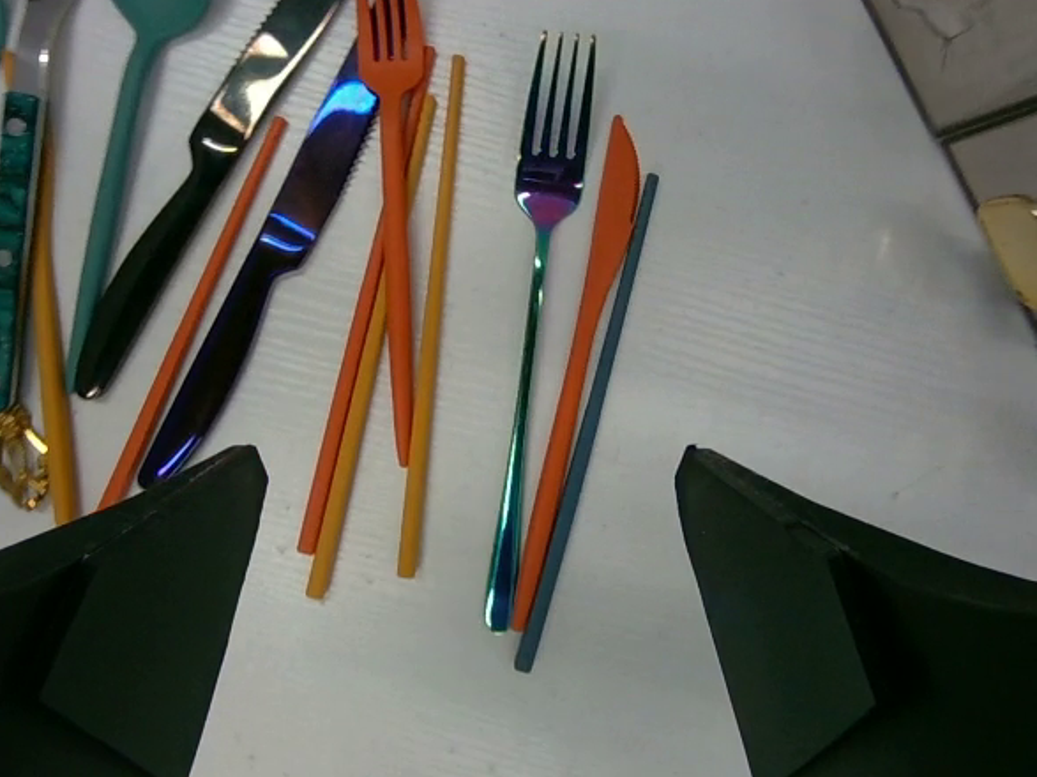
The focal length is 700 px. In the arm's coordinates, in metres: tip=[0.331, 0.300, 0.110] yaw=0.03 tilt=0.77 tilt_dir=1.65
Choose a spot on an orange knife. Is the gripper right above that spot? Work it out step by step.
Orange knife: at (587, 336)
Going straight down, the gripper lands at: (484, 397)
Gap right in the image ≈ 0.037 m
Gap up in the image ≈ 0.022 m
Image right, in the arm's axes = (cos(yaw), sin(yaw)) = (cos(0.03), sin(0.03)) = (1.000, 0.030)
Image up, in the arm's axes = (-sin(yaw), cos(yaw)) = (-0.030, 1.000)
Move = gap right · image right + gap up · image up = 0.037 · (1.000, 0.030) + 0.022 · (-0.030, 1.000) = (0.036, 0.023) m
Goal = tip + move = (0.331, 0.300) + (0.036, 0.023) = (0.367, 0.323) m
Length of the move = √(0.036² + 0.023²) = 0.043 m
Lined up (within 0.02 m)? 0.043 ≥ 0.02, so no
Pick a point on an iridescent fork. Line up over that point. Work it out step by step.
Iridescent fork: at (529, 352)
Going straight down, the gripper lands at: (484, 397)
Gap right in the image ≈ 0.017 m
Gap up in the image ≈ 0.017 m
Image right, in the arm's axes = (cos(yaw), sin(yaw)) = (cos(0.03), sin(0.03)) = (1.000, 0.030)
Image up, in the arm's axes = (-sin(yaw), cos(yaw)) = (-0.030, 1.000)
Move = gap right · image right + gap up · image up = 0.017 · (1.000, 0.030) + 0.017 · (-0.030, 1.000) = (0.016, 0.018) m
Goal = tip + move = (0.331, 0.300) + (0.016, 0.018) = (0.347, 0.318) m
Length of the move = √(0.016² + 0.018²) = 0.024 m
Lined up before moving (within 0.02 m)? 0.024 ≥ 0.02, so no
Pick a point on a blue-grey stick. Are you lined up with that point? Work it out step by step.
Blue-grey stick: at (587, 424)
Going straight down, the gripper lands at: (484, 397)
Gap right in the image ≈ 0.038 m
Gap up in the image ≈ -0.010 m
Image right, in the arm's axes = (cos(yaw), sin(yaw)) = (cos(0.03), sin(0.03)) = (1.000, 0.030)
Image up, in the arm's axes = (-sin(yaw), cos(yaw)) = (-0.030, 1.000)
Move = gap right · image right + gap up · image up = 0.038 · (1.000, 0.030) + (-0.010) · (-0.030, 1.000) = (0.038, -0.009) m
Goal = tip + move = (0.331, 0.300) + (0.038, -0.009) = (0.369, 0.291) m
Length of the move = √(0.038² + (-0.009)²) = 0.039 m
Lined up (within 0.02 m)? 0.039 ≥ 0.02, so no
